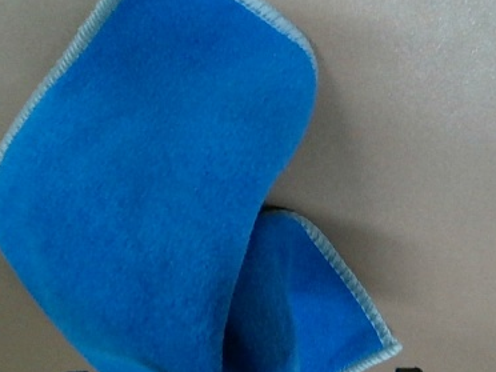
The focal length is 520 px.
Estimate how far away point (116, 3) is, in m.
0.195
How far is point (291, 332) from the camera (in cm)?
18.2
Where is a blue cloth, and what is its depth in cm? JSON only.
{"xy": [170, 254], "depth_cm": 15.5}
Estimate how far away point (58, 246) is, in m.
0.179
